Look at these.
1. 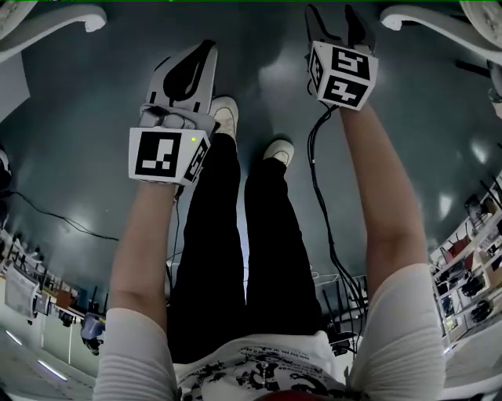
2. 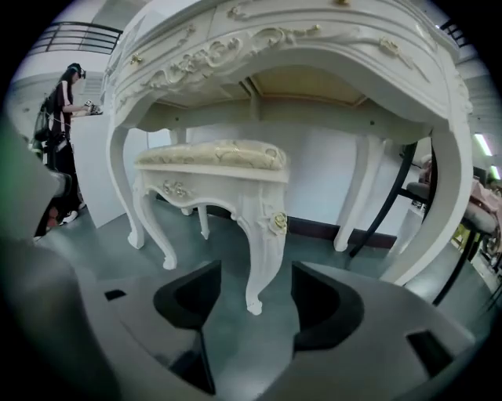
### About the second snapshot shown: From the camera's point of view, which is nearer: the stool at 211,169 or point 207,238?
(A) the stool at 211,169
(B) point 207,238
A

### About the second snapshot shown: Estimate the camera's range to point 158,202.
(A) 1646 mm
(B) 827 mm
B

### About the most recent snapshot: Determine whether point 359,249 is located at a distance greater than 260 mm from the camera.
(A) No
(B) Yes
B

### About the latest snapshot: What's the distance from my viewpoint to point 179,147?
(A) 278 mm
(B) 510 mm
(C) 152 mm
C

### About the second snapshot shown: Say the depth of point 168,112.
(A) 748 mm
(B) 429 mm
B

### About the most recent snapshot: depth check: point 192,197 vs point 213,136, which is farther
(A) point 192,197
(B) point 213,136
B

